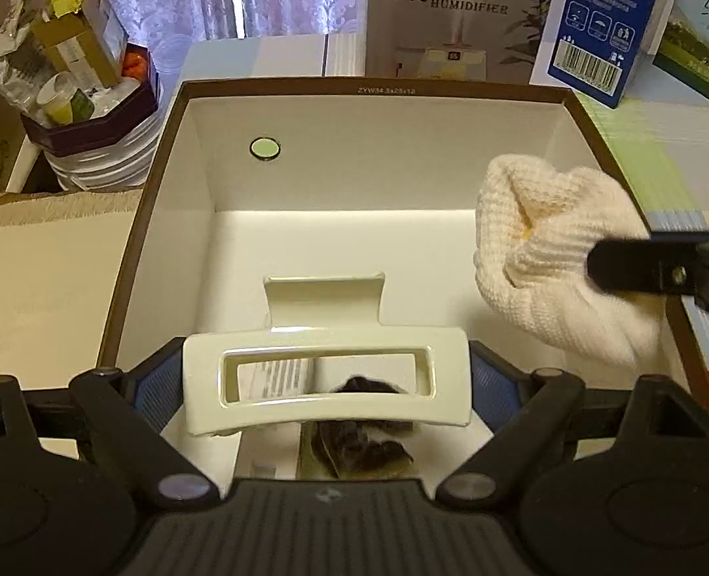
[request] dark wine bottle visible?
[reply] no
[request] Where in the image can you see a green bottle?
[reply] green bottle not visible
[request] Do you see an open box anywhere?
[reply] yes
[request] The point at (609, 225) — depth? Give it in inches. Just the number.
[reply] 6.8
